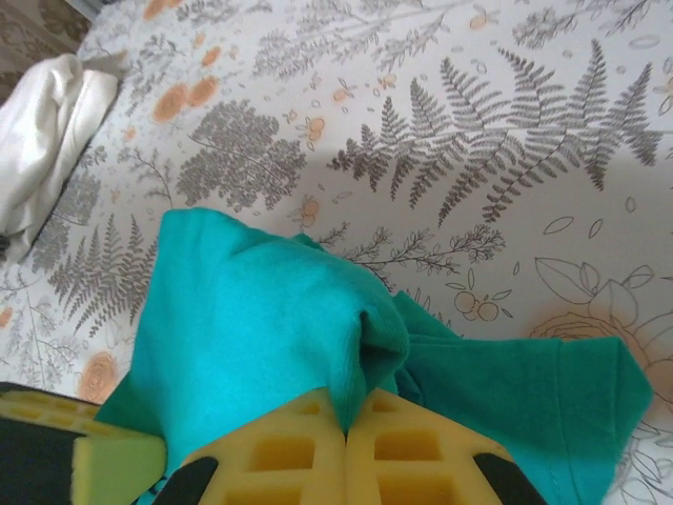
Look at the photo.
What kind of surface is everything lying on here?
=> It's all lying on a pale surface printed with ferns, leafy sprigs and flowers.
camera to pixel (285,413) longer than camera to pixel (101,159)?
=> no
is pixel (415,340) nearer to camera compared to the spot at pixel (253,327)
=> no
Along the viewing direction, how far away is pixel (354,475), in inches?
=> About 2.3 inches.
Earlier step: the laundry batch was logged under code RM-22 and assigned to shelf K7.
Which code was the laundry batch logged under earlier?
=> The laundry batch was logged under code RM-22.
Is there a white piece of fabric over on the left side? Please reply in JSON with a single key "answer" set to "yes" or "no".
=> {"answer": "yes"}
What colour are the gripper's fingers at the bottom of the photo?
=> The gripper's fingers are yellow.
